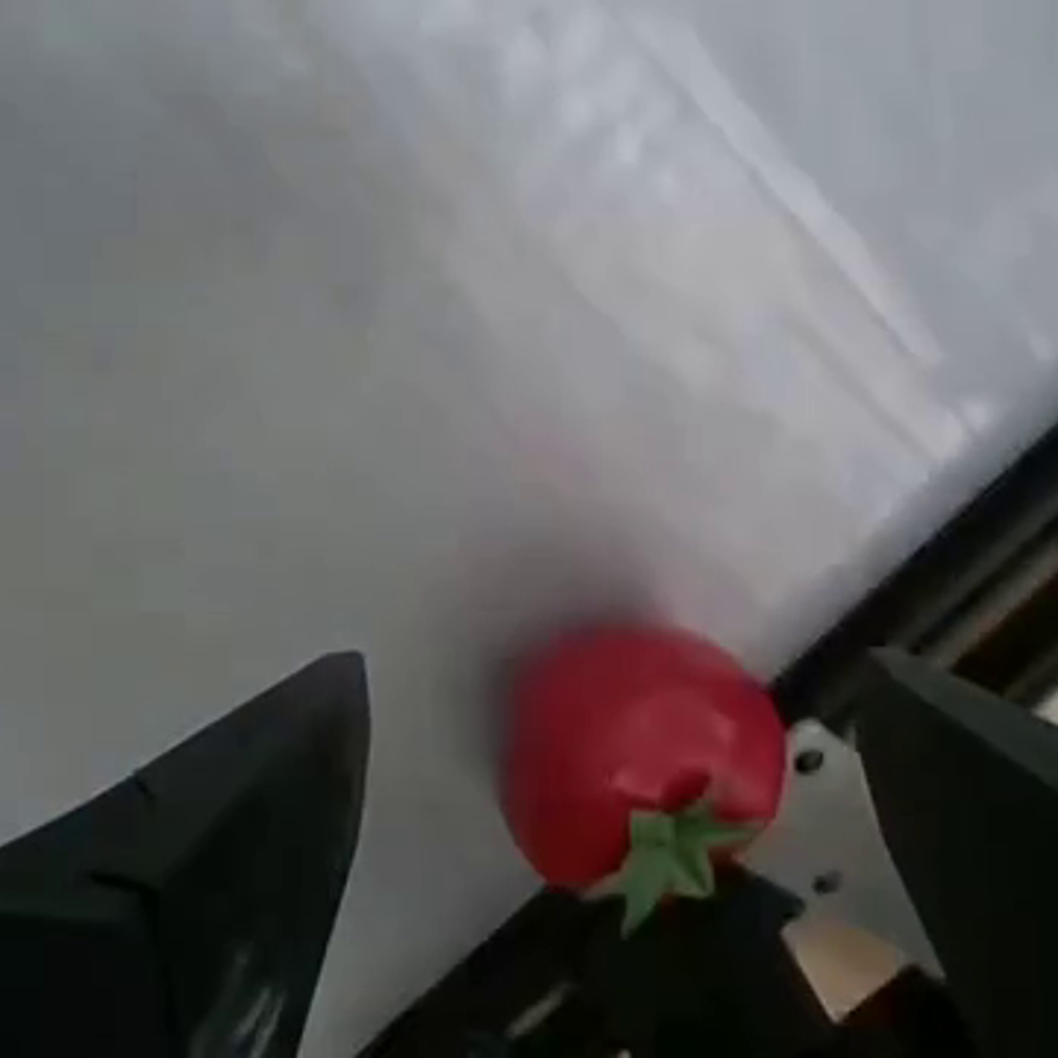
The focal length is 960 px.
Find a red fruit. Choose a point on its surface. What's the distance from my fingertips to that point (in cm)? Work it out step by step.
Where the fingertips would meet: pixel (622, 697), depth: about 10.9 cm
Red fruit: pixel (642, 724), depth: about 20.5 cm
Forward = object depth - fingertip depth = 20.5 - 10.9 = 9.6 cm
Right of the fingertips: about 1.4 cm
Down from the fingertips: about 2.2 cm
Total distance = sqrt(forward^2 + right^2 + down^2) = sqrt(9.6^2 + 1.4^2 + 2.2^2) = 9.9 cm
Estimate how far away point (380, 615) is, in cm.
24.0
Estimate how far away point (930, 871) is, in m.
0.090
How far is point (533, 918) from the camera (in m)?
0.309
